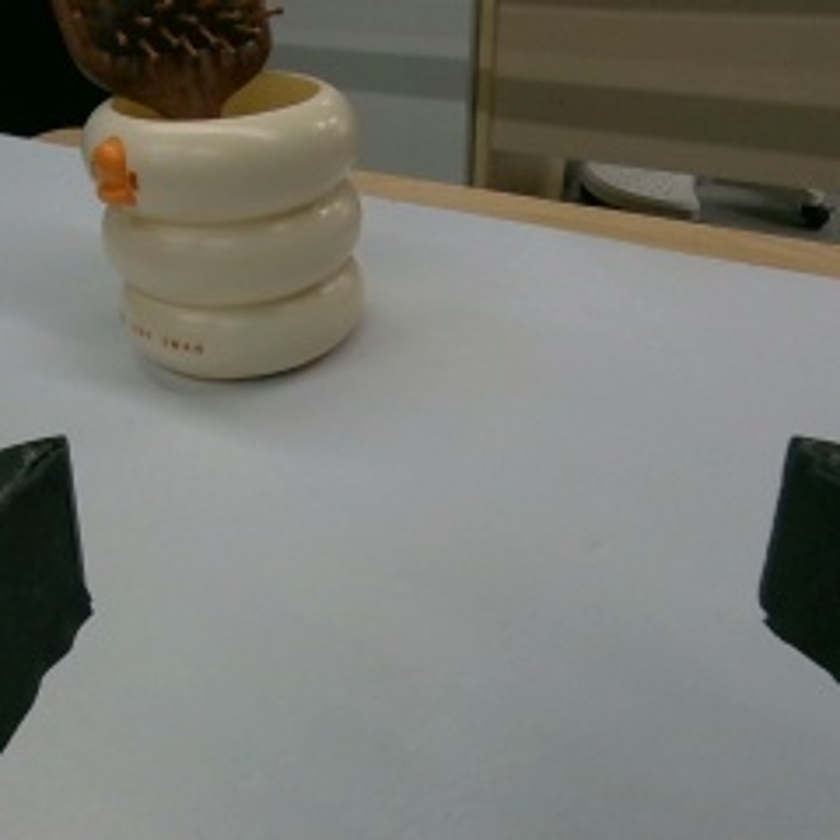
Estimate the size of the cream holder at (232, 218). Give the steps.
True span ≈ 9.6 cm
Edges: (106, 252), (357, 206)
Apparent span = sqrt((357 - 106)^2 + (252 - 206)^2) = 255 px
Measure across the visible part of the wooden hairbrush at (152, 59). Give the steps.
True span ≈ 7.0 cm
Edges: (75, 59), (267, 59)
Apparent span = 267 - 75 = 192 px
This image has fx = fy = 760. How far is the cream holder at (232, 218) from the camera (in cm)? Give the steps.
Depth = focal length * true span / apparent span = 760 * 9.6 / 255 = 28.6 cm
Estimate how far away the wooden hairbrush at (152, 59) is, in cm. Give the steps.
Depth = focal length * true span / apparent span = 760 * 7.0 / 192 = 27.7 cm
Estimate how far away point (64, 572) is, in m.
0.087
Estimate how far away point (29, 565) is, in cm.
7.9
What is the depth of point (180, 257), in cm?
27.0
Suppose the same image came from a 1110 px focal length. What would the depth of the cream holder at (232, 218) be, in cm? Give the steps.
Depth = focal length * true span / apparent span = 1110 * 9.6 / 255 = 41.8 cm
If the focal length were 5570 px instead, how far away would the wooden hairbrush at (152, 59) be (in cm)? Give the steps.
Depth = focal length * true span / apparent span = 5570 * 7.0 / 192 = 203.1 cm
